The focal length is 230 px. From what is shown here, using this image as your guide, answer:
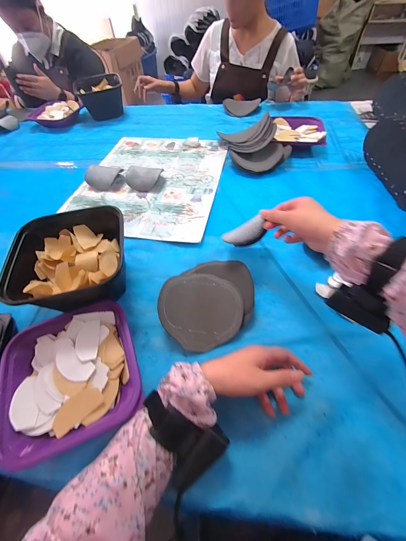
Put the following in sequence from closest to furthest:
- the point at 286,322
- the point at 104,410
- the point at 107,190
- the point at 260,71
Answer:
1. the point at 104,410
2. the point at 286,322
3. the point at 107,190
4. the point at 260,71

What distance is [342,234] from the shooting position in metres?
0.27

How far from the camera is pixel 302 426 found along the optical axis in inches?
11.42

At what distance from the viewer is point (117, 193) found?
2.033 feet

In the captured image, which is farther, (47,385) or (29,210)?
(29,210)

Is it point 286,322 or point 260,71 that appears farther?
point 260,71

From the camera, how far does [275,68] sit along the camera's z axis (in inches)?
37.23

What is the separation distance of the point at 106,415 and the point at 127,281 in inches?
8.79

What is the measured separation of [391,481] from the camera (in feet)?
0.87

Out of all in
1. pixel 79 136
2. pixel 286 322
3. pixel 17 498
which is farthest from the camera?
pixel 79 136

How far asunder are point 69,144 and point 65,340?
0.78 meters

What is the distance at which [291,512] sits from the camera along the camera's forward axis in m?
0.25

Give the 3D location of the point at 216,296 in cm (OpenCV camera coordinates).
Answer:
(2.3, 4.5, 39.7)

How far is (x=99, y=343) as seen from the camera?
0.35m

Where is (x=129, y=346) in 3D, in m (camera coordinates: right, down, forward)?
(-0.110, 0.113, 0.338)

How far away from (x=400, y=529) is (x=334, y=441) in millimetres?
87

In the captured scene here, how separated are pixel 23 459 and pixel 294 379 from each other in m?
0.34

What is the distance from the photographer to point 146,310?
0.41m

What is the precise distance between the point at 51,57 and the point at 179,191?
1.18 meters

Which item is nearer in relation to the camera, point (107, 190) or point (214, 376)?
point (214, 376)

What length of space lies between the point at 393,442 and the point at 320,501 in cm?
11.9

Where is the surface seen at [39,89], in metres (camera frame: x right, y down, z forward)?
(-0.721, -0.803, 1.000)

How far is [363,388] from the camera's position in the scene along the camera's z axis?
0.32m
